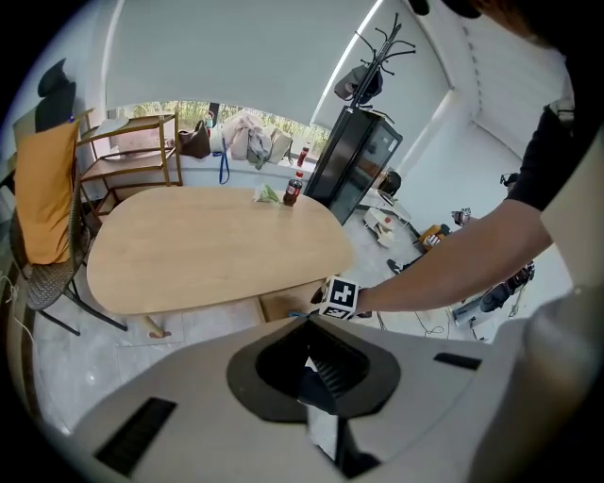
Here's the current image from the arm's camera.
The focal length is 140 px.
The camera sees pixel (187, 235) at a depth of 36 cm.
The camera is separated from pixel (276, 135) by 101 cm.
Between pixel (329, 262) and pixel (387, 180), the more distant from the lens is pixel (387, 180).
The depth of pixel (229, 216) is 47 cm.
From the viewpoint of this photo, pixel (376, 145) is 86 cm away.
